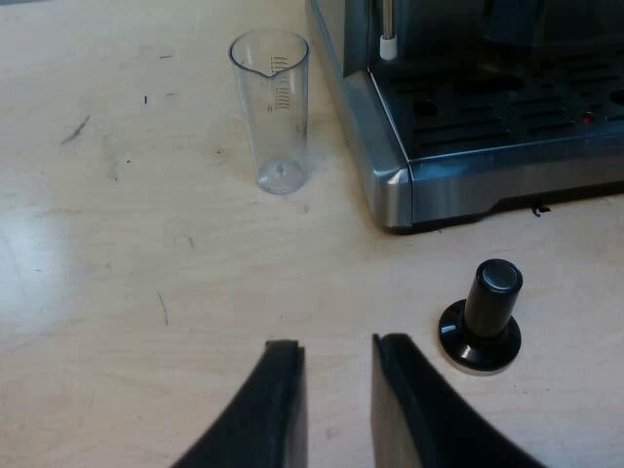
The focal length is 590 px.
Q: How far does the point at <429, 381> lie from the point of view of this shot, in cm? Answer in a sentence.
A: The estimated depth of the point at <429, 381> from the camera is 9 cm.
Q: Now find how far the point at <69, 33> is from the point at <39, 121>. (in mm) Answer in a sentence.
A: Going straight from the point at <39, 121> to the point at <69, 33> covers 142 mm.
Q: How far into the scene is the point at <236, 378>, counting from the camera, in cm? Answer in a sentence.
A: The point at <236, 378> sits 36 cm from the camera.
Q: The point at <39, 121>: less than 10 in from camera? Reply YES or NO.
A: NO
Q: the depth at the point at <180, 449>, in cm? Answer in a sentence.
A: The estimated depth of the point at <180, 449> from the camera is 33 cm.
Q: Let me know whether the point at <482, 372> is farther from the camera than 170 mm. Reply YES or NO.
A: YES
